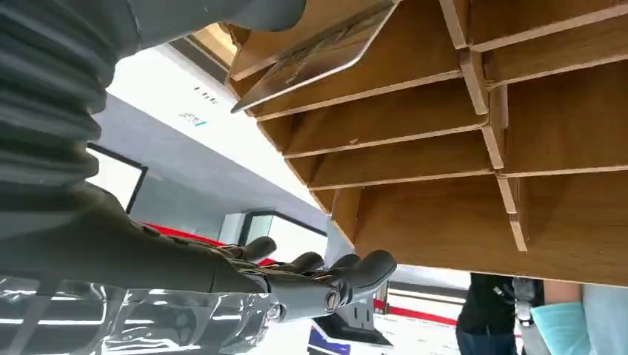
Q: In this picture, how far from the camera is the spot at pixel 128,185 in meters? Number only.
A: 2.862
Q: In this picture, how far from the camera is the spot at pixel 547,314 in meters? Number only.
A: 0.748
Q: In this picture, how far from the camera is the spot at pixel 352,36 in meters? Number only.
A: 0.095
